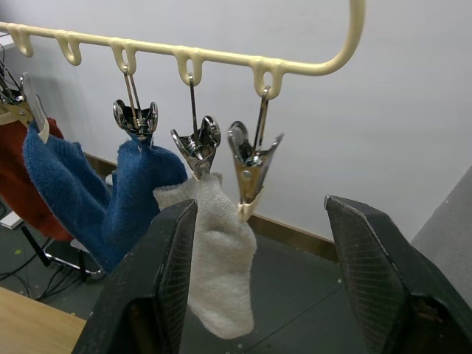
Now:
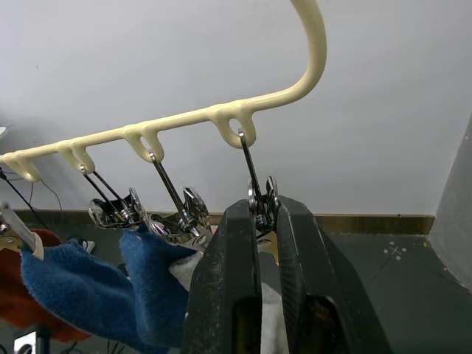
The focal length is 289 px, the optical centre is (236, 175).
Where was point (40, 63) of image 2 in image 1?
out of view
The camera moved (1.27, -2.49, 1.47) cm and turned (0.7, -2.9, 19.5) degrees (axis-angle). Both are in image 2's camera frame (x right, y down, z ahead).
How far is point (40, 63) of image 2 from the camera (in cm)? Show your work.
In image 1: out of view, so can't triangulate
Estimated depth ~ 84.9 cm
